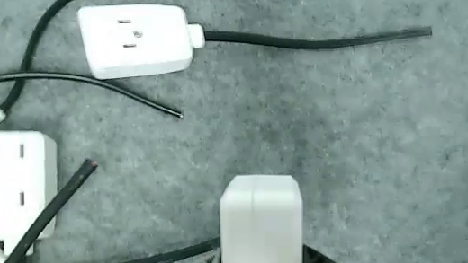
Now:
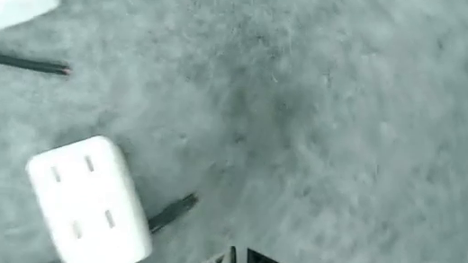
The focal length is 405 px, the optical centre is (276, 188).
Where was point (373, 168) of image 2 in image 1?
[385, 236]
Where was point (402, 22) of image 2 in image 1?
[424, 134]
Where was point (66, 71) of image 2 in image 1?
[179, 115]
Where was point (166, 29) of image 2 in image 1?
[258, 101]
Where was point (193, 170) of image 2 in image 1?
hidden
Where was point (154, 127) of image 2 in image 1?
[232, 169]
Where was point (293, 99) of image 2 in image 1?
[337, 171]
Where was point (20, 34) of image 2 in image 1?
[152, 81]
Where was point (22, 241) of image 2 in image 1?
[112, 234]
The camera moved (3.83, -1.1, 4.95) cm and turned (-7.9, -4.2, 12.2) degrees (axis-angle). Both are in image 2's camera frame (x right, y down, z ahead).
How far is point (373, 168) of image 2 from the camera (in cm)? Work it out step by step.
Match in image 1: (385, 236)
Lens distortion: small
Corrected for the turn = (385, 236) rotated by (7.9, 4.2, -12.2) degrees = (419, 153)
Disparity in x = 419 - 373 = 46 px
Pixels from centre = 419 - 276 = 143 px
Depth = (focal length × move right - pixels from centre × move ahead) / disparity = (405 × 3.83 - 143 × 4.95) / 46 = (1551.15 - 707.85) / 46 = 843.3 / 46 = 18.3 cm
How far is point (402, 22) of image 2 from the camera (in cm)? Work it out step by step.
Match in image 1: (424, 134)
Lens distortion: small
Corrected for the turn = (424, 134) rotated by (7.9, 4.2, -12.2) degrees = (442, 38)
Disparity in x = 442 - 402 = 40 px
Pixels from centre = 442 - 276 = 166 px
Depth = (focal length × move right - pixels from centre × move ahead) / disparity = (405 × 3.83 - 166 × 4.95) / 40 = (1551.15 - 821.7) / 40 = 729.45 / 40 = 18.2 cm
